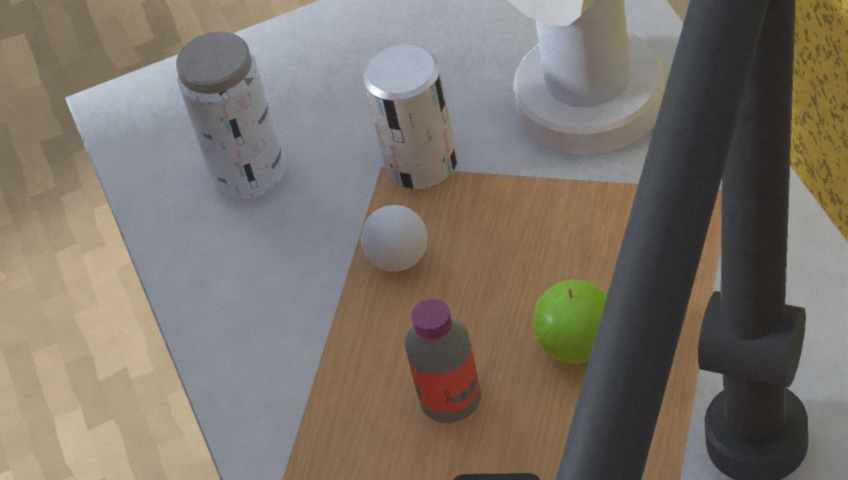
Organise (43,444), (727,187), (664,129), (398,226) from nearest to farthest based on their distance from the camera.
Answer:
(664,129) → (727,187) → (398,226) → (43,444)

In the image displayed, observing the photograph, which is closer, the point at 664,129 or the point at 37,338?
the point at 664,129

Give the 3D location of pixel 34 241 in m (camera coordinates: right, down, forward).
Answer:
(-0.529, 0.002, 2.783)

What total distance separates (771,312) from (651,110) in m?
0.397

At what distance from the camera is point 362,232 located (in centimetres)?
174.0

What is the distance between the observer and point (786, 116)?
1.341 metres

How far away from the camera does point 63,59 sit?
9.886 feet

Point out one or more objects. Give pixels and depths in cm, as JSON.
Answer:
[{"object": "can", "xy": [411, 116], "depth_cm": 174.3}, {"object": "jar", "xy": [230, 115], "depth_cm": 175.5}]

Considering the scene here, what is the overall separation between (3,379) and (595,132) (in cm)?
112.4

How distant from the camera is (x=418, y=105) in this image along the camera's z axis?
1.737 m

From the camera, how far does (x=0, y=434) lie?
2.575 metres

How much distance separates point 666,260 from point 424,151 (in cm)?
65.8

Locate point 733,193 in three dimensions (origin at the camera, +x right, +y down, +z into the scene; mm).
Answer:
(209, -31, 1382)

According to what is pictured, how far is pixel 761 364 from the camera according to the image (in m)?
1.462

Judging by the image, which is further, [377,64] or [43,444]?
[43,444]

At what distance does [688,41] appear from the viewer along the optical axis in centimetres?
119.3

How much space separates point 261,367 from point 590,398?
2.090 feet

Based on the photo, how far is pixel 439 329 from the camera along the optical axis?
1576 mm
